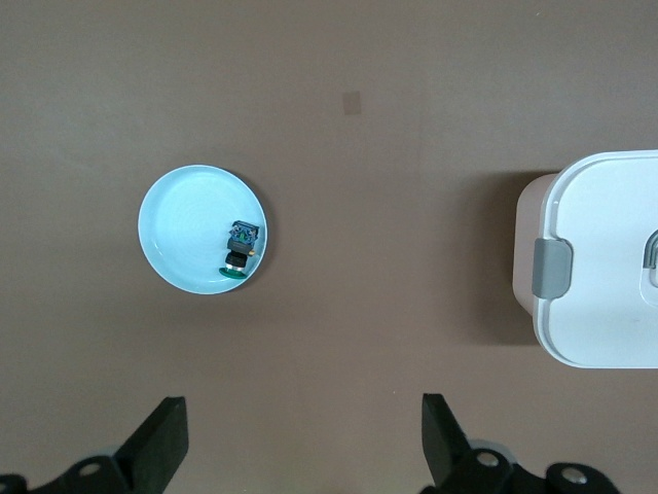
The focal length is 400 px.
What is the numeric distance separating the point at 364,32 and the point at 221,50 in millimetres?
194

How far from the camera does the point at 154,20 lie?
0.532m

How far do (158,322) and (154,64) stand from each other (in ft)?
1.225

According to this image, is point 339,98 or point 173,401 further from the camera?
point 339,98

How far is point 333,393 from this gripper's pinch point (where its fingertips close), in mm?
486

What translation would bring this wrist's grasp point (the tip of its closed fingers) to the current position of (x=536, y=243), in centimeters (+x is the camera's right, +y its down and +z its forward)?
(23.0, -7.1, 26.3)

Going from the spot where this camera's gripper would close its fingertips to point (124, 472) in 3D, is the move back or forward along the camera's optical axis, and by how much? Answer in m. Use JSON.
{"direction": "back", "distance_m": 0.057}

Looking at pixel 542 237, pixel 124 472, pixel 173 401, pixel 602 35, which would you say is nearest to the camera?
pixel 124 472

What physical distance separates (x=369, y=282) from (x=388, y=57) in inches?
12.27

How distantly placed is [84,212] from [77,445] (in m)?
0.390

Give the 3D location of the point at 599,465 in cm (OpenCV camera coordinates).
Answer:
(42.5, 34.0, 62.8)

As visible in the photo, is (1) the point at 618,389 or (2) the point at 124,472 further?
(1) the point at 618,389

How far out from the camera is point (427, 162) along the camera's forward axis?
1.818ft

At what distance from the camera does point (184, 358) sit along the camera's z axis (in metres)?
0.620

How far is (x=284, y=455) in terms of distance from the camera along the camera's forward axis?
2.120ft

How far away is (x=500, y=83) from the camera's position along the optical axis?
0.532 m

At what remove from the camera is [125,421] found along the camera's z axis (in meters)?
0.644

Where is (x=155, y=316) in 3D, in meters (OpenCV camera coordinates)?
(-0.271, 0.100, 0.609)

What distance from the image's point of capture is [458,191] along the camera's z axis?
560mm

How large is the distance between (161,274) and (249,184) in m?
0.182

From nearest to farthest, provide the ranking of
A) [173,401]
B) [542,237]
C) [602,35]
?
[173,401] → [542,237] → [602,35]

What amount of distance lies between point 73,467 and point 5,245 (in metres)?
0.654

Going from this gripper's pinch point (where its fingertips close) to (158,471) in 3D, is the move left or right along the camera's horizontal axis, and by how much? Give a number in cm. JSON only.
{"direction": "left", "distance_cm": 4.5}

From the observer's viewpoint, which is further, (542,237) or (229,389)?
(229,389)

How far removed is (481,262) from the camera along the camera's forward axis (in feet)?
1.894

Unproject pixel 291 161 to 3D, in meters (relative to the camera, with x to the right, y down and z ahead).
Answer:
(-0.057, -0.127, 0.560)

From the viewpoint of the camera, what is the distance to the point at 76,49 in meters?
0.542
